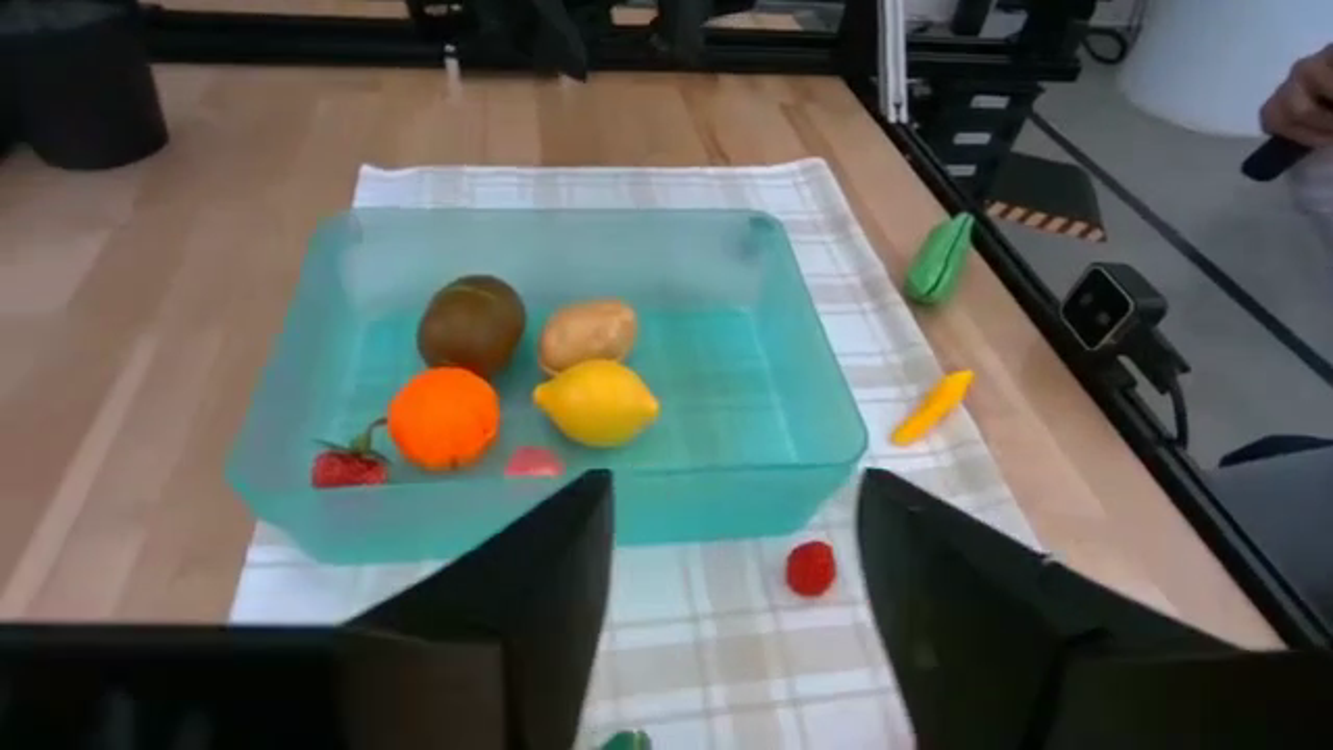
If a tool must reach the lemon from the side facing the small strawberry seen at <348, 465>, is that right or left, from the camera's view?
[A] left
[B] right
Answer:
[A] left
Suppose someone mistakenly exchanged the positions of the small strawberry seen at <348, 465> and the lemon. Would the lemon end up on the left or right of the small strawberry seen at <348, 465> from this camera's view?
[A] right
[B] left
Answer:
[B] left
